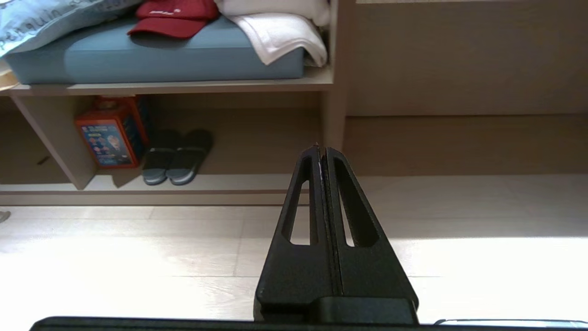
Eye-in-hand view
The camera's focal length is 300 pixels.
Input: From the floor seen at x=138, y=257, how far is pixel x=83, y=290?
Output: 148 millimeters
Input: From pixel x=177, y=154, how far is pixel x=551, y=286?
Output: 1159 millimeters
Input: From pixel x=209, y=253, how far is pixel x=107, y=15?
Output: 684 millimeters
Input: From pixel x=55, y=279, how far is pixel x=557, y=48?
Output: 1876 millimeters
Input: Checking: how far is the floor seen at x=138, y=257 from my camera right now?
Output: 864 millimeters
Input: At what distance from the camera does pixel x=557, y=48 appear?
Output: 1146 millimeters
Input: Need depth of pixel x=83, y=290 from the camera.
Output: 793 millimeters
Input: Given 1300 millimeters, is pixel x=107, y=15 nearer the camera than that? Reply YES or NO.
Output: YES
